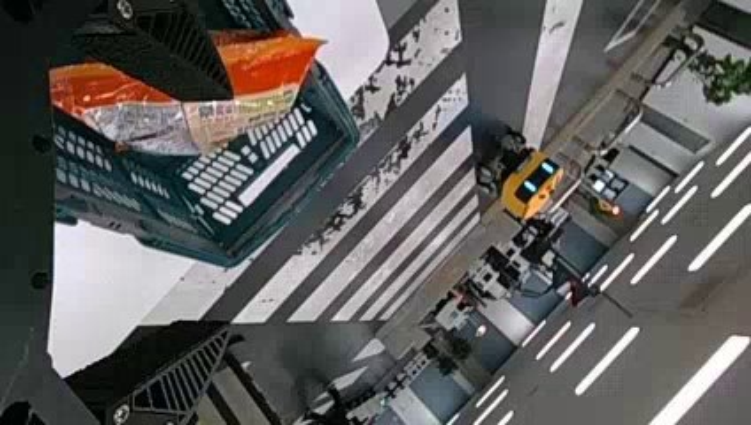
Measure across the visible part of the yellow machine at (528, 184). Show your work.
Real span ≈ 48.8 cm
Edges: (512, 171), (546, 199)
Span in pixels = sqrt((546 - 512)^2 + (199 - 171)^2) = 44 px
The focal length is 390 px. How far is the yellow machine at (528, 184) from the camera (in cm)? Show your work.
Depth = focal length * real span / span in pixels = 390 * 48.8 / 44 = 432.5 cm
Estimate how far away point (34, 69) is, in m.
0.129
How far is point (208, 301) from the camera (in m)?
2.172
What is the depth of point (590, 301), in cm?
943.8
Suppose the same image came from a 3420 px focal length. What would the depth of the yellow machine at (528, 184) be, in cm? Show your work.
Depth = focal length * real span / span in pixels = 3420 * 48.8 / 44 = 3793.1 cm
